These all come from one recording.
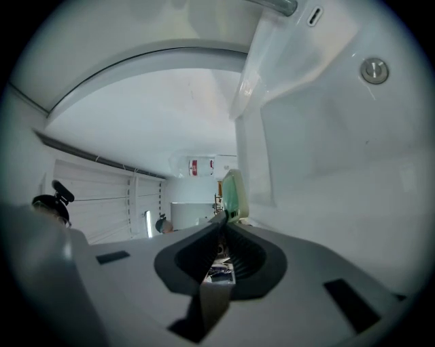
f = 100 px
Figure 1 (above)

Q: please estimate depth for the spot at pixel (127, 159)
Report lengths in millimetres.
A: 1332 millimetres or so.
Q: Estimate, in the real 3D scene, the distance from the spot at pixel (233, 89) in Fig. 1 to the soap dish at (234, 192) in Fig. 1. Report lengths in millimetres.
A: I get 406 millimetres.
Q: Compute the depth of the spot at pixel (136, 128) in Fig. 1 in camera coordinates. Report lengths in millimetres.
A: 575 millimetres.
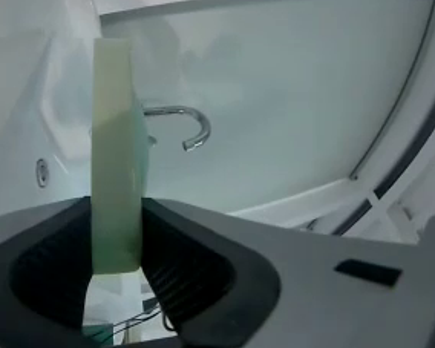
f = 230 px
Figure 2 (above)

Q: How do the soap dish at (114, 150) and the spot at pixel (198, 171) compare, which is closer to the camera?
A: The soap dish at (114, 150) is closer to the camera.
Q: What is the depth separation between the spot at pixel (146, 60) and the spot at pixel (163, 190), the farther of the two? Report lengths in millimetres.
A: It's 705 millimetres farther away.
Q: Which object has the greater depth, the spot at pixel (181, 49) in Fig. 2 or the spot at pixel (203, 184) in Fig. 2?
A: The spot at pixel (203, 184) in Fig. 2 is the more distant one.
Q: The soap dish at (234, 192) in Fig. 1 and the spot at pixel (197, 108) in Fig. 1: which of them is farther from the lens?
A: The spot at pixel (197, 108) in Fig. 1.
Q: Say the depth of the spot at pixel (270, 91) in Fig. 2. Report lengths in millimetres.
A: About 931 millimetres.
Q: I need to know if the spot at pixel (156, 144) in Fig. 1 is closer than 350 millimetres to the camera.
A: no
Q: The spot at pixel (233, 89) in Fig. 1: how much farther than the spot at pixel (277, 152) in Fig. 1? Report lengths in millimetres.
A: Depth difference is 93 millimetres.
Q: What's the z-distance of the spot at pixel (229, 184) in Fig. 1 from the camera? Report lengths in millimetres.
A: About 242 millimetres from the camera.
